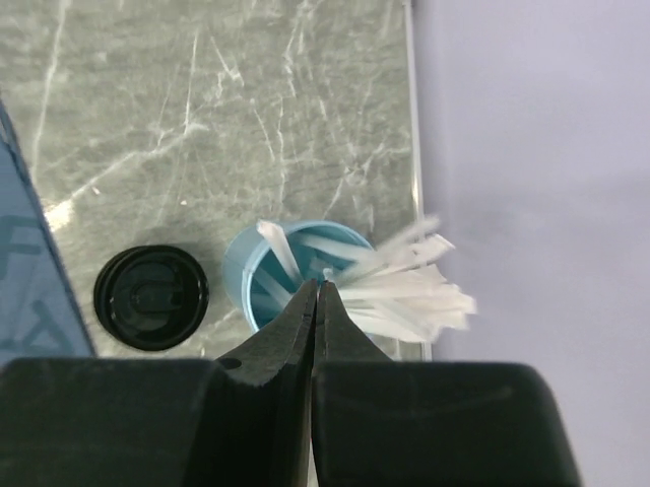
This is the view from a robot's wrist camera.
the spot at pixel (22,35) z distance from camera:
13.4 inches
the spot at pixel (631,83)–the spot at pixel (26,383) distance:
14.8 inches
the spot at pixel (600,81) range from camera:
12.2 inches
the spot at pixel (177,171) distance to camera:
15.4 inches
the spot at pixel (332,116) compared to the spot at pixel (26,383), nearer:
the spot at pixel (26,383)
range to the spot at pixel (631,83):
11.4 inches
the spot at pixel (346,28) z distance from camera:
17.7 inches
